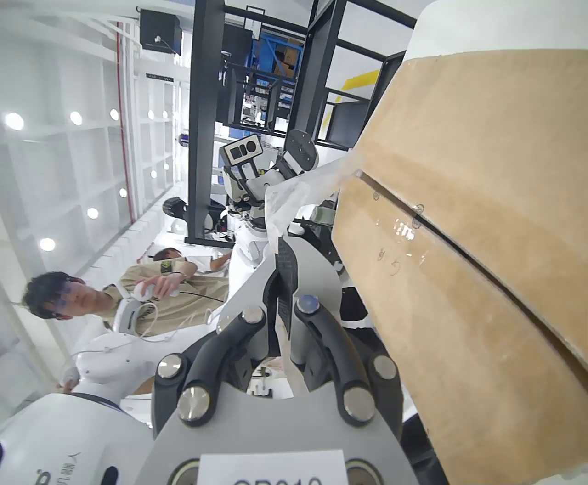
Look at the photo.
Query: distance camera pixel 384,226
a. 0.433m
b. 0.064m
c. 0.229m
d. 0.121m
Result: c. 0.229m
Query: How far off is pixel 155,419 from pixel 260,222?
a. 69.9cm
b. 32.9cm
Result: b. 32.9cm
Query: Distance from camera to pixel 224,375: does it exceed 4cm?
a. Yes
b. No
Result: a. Yes
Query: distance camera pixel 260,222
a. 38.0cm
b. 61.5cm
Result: a. 38.0cm
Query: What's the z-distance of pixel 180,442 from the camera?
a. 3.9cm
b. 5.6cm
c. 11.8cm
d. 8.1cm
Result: b. 5.6cm
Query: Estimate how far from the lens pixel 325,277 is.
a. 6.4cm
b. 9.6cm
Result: b. 9.6cm
